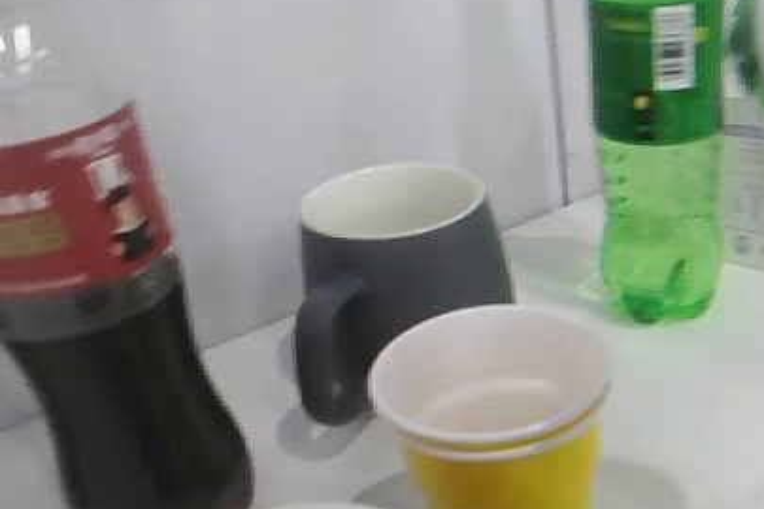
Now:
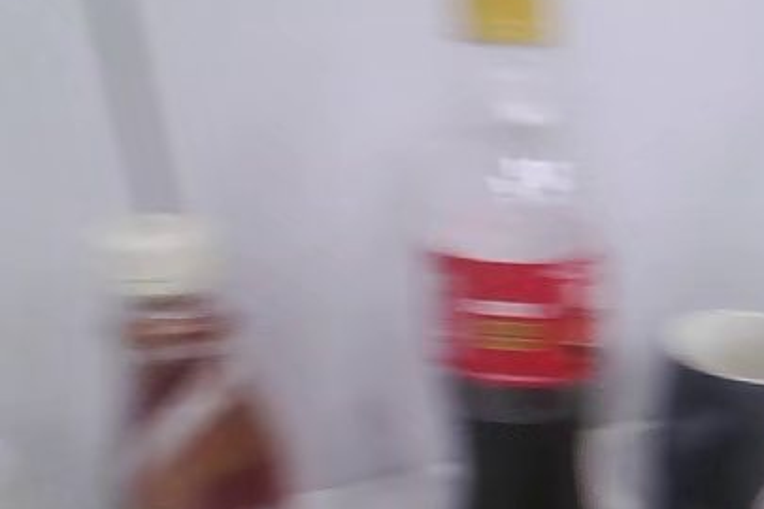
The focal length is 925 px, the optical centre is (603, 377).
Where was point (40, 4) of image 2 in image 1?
out of view
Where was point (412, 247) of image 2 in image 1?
out of view
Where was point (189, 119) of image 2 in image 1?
out of view
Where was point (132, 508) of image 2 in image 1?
out of view
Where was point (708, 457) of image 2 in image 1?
[356, 329]
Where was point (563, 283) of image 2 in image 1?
[65, 156]
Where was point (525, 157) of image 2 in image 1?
out of view
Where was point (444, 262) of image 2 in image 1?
out of view
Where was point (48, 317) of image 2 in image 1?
out of view
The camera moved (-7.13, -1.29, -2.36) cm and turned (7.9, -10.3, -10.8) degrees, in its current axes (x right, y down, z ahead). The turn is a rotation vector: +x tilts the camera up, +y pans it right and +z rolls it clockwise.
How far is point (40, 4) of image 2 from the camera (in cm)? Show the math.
In image 1: out of view, so can't triangulate
Estimated depth ≈ 33.3 cm
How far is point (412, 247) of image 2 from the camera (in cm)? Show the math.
In image 1: out of view, so can't triangulate
Estimated depth ≈ 43.3 cm
